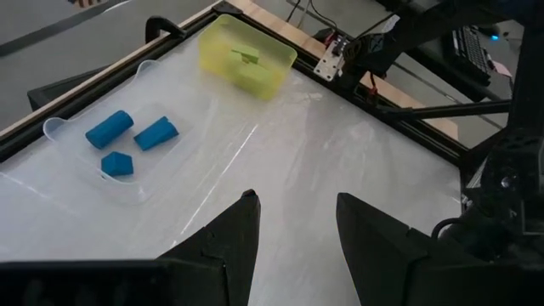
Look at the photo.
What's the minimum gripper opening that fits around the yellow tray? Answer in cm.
18.4
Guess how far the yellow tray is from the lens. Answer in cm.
59.1
